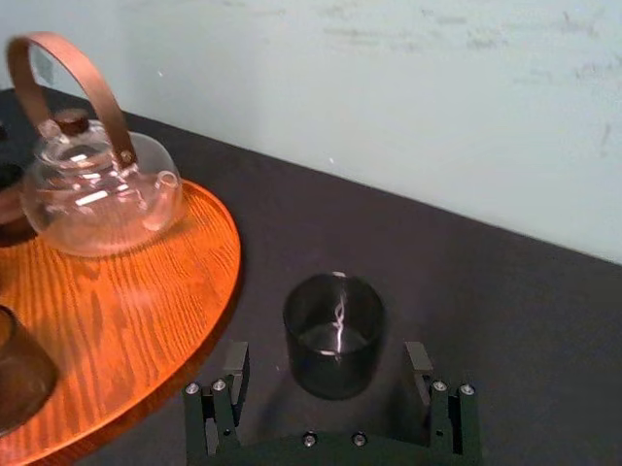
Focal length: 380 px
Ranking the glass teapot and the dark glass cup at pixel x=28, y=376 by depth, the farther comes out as the glass teapot.
